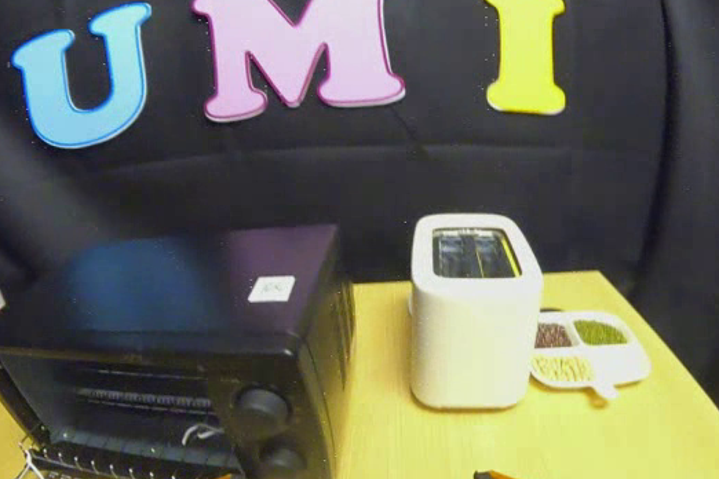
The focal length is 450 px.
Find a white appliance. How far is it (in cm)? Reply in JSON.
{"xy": [478, 277], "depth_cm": 39.0}
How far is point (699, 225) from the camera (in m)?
0.76
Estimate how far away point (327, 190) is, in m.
0.79
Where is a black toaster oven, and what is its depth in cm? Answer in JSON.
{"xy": [165, 359], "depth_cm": 27.1}
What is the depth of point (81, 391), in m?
0.44
